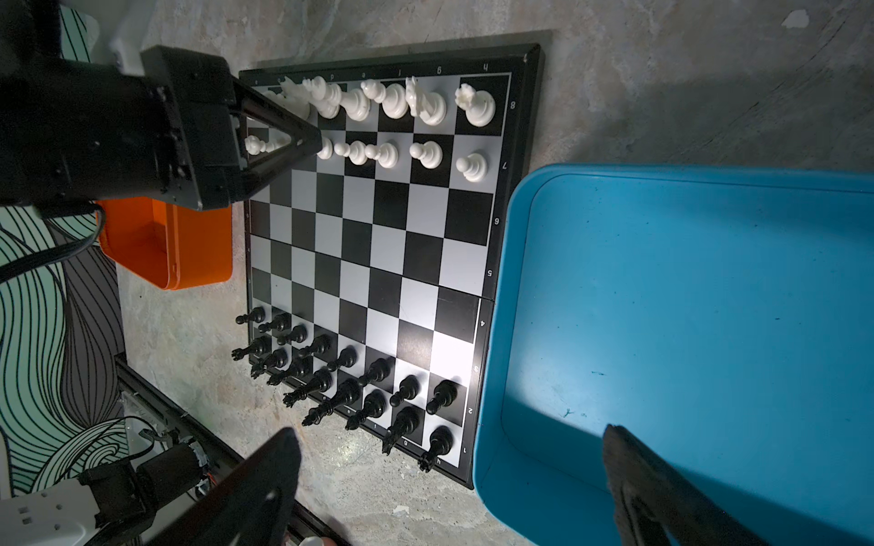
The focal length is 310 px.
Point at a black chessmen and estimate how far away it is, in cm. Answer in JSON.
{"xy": [444, 391], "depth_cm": 22.4}
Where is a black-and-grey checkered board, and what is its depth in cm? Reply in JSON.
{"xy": [374, 245], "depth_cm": 24.1}
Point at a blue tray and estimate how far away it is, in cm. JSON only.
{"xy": [684, 308], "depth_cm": 16.7}
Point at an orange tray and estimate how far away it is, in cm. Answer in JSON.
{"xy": [156, 241], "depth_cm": 43.9}
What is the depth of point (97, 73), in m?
0.133
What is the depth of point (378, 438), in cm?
29.4
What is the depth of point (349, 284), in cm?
25.9
